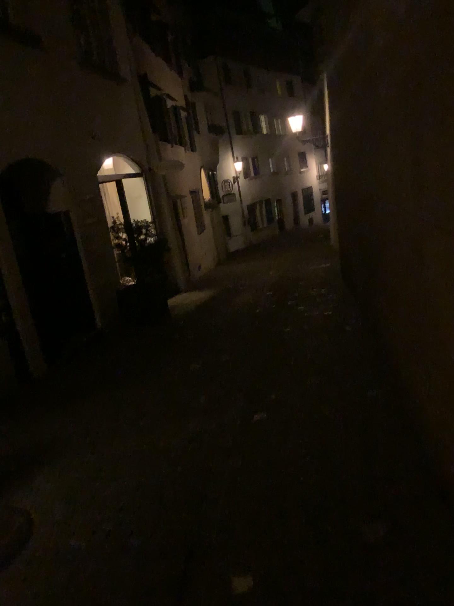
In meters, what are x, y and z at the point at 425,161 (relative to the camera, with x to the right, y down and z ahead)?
(0.84, -0.57, 2.11)

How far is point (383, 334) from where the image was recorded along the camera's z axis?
4.28 meters

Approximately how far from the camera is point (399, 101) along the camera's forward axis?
2.45 m

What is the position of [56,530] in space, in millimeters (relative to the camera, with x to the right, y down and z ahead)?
(-878, 1213, 2605)

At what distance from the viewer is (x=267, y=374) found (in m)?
4.53

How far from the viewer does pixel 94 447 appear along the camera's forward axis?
11.4ft

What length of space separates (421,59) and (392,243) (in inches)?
46.3

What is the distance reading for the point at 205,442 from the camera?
3.36m

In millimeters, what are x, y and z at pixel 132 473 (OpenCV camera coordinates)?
(-572, 1082, 3068)

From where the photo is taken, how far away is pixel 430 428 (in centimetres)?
250

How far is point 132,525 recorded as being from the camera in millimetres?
2557

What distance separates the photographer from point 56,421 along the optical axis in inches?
158

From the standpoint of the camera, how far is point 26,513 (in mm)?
2799

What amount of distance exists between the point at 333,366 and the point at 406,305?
172cm
